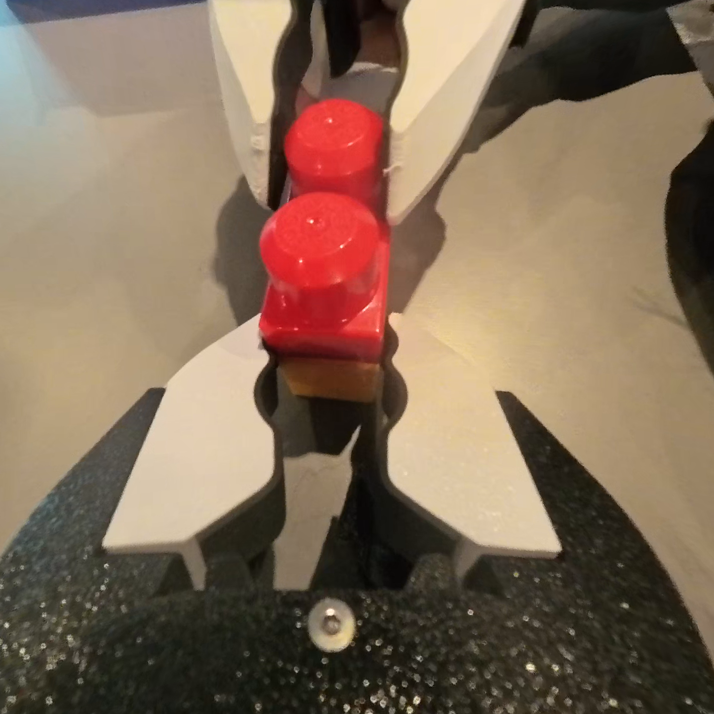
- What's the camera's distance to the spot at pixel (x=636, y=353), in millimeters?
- Its depth is about 163mm.
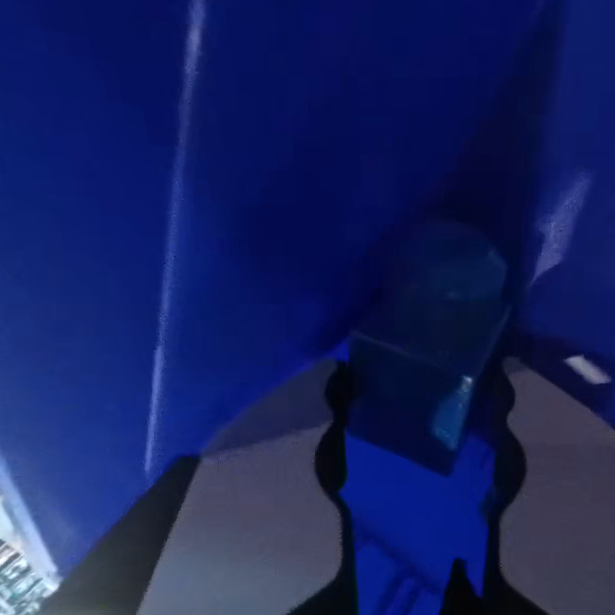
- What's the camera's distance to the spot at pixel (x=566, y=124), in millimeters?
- Its depth is about 102mm.
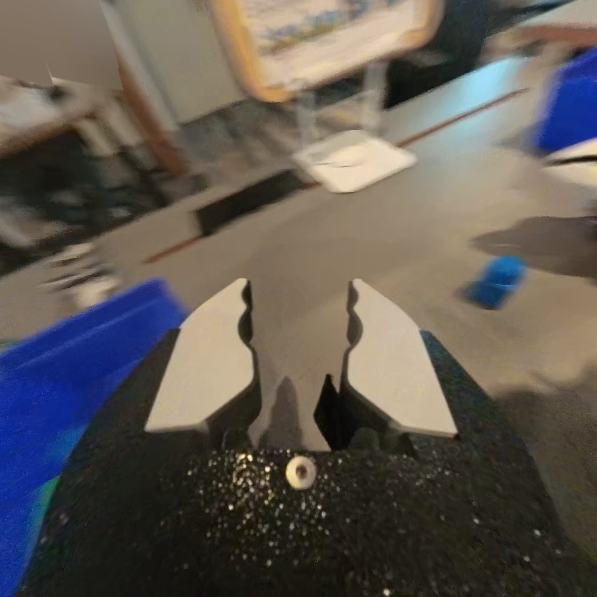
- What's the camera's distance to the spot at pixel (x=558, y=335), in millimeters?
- Its depth is about 263mm.
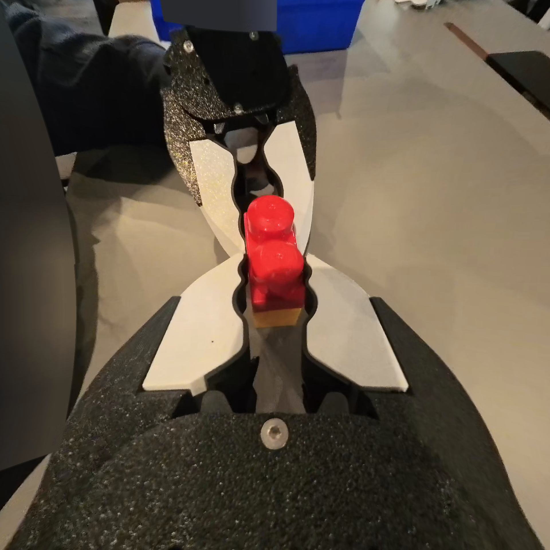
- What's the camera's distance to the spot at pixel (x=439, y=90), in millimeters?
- Its depth is about 325mm.
